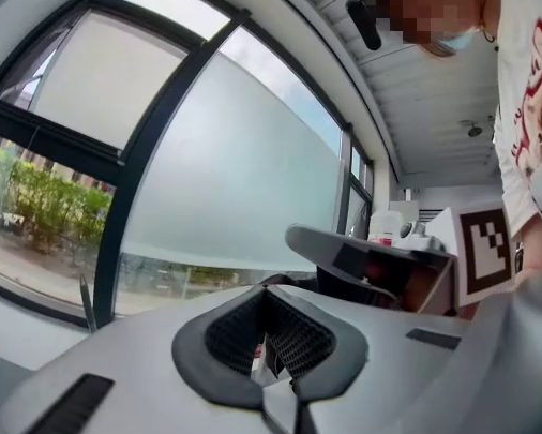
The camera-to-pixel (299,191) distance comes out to 125.0 cm.
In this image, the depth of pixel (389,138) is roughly 192.3 cm.
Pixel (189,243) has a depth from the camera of 73.1 cm.
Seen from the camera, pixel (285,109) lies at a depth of 112.6 cm.
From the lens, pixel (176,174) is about 67.2 cm away.
